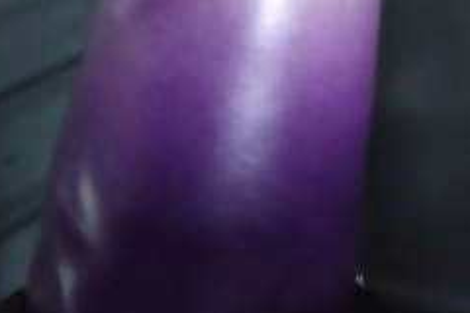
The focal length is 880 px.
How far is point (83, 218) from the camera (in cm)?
10.3
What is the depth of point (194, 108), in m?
0.099
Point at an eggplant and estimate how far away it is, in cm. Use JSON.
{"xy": [216, 227], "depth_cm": 9.8}
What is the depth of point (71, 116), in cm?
10.9
